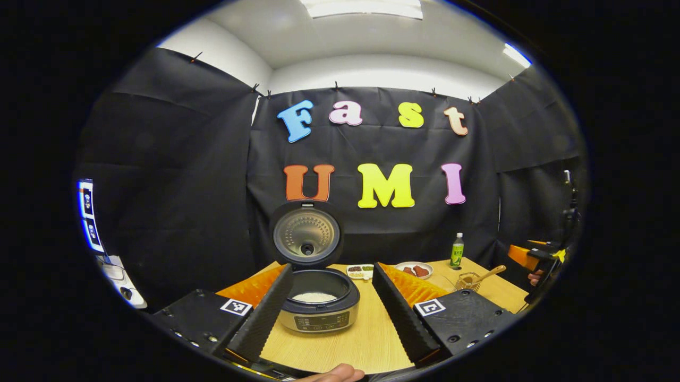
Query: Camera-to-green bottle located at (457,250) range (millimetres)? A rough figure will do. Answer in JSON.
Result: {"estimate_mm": 604}
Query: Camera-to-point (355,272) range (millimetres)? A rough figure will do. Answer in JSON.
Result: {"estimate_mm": 715}
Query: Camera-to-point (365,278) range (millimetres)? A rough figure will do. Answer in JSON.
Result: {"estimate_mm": 642}
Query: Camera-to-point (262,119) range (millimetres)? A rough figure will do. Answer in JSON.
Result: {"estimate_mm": 1023}
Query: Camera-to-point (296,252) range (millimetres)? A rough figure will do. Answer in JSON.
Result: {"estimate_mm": 487}
